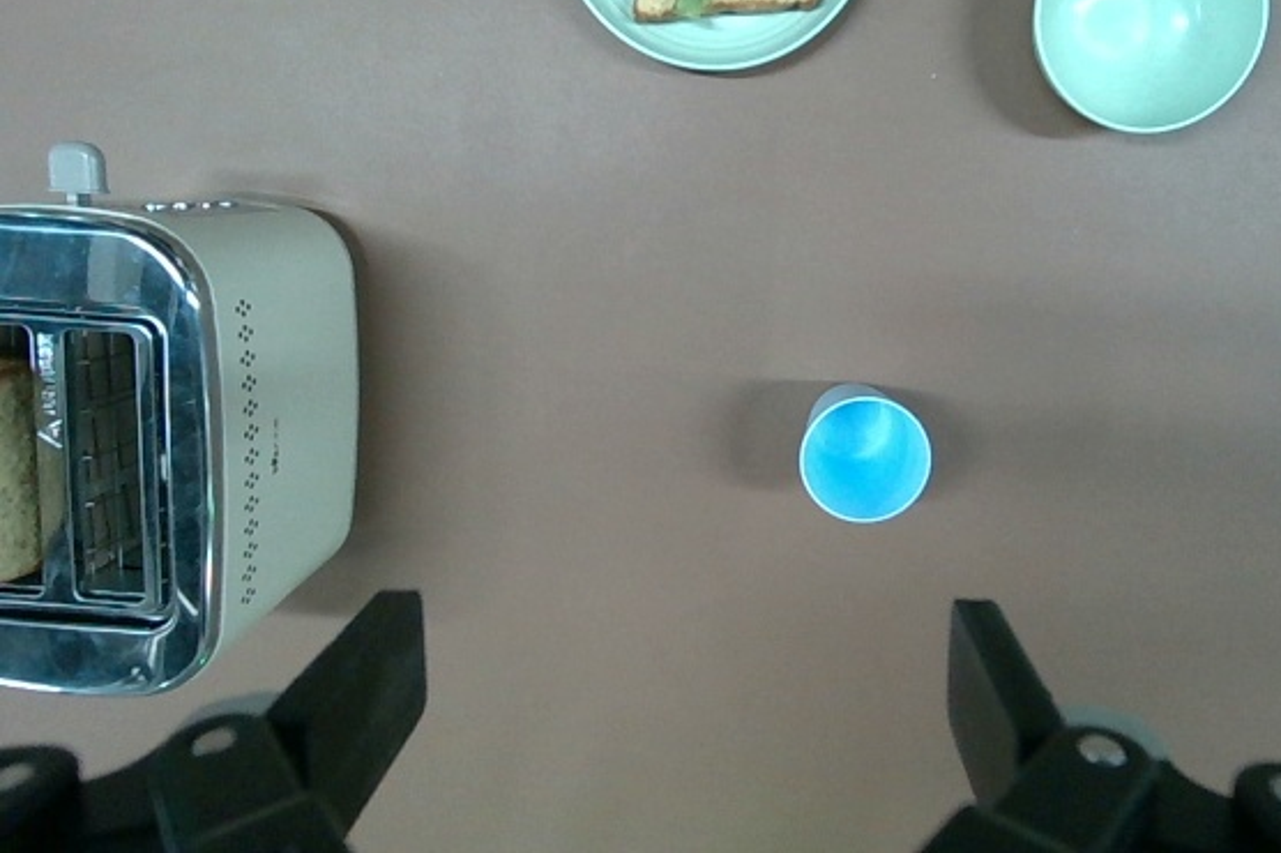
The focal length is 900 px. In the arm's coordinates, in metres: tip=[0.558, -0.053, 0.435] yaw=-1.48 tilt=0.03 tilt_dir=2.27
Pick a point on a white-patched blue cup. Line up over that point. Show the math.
White-patched blue cup: at (862, 450)
Where the gripper would land: (744, 334)
Offset right in the picture ≈ 0.078 m
Offset up in the picture ≈ -0.076 m
Picture right, in the arm's axes = (cos(yaw), sin(yaw)) = (cos(-1.48), sin(-1.48)) = (0.091, -0.996)
Picture up, in the arm's axes = (-sin(yaw), cos(yaw)) = (0.996, 0.091)
Move = offset right × picture right + offset up × picture up = 0.078 × (0.091, -0.996) + (-0.076) × (0.996, 0.091) = (-0.069, -0.085) m
New position = tip + move = (0.558, -0.053) + (-0.069, -0.085) = (0.489, -0.138) m
Distance to move = √((-0.069)² + (-0.085)²) = 0.109 m
Lined up before the move (within 0.02 m)? 0.109 ≥ 0.02, so no
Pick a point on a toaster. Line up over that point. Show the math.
Toaster: at (180, 333)
Where the gripper would land: (744, 334)
Offset right in the picture ≈ -0.272 m
Offset up in the picture ≈ 0.027 m
Picture right, in the arm's axes = (cos(yaw), sin(yaw)) = (cos(-1.48), sin(-1.48)) = (0.091, -0.996)
Picture up, in the arm's axes = (-sin(yaw), cos(yaw)) = (0.996, 0.091)
Move = offset right × picture right + offset up × picture up = -0.272 × (0.091, -0.996) + 0.027 × (0.996, 0.091) = (0.002, 0.273) m
New position = tip + move = (0.558, -0.053) + (0.002, 0.273) = (0.560, 0.220) m
Distance to move = √(0.002² + 0.273²) = 0.273 m
Lined up before the move (within 0.02 m)? 0.273 ≥ 0.02, so no
